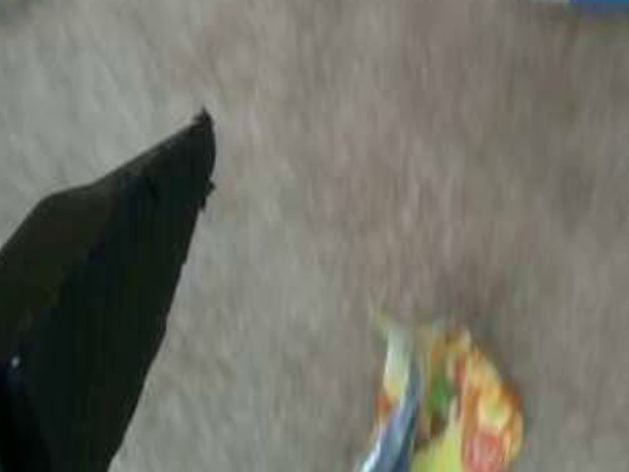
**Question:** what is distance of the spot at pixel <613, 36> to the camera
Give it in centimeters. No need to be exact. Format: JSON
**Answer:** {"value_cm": 22}

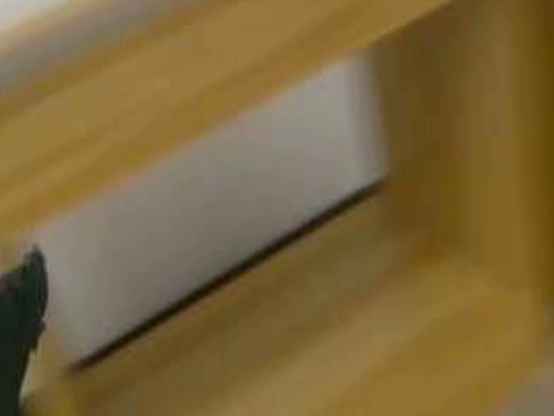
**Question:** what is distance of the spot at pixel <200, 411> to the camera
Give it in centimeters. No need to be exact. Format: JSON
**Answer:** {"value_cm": 85}

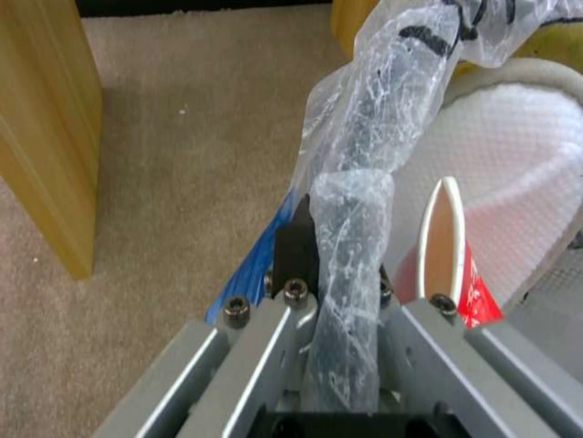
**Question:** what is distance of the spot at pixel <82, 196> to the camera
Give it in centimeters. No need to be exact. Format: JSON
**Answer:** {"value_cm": 45}

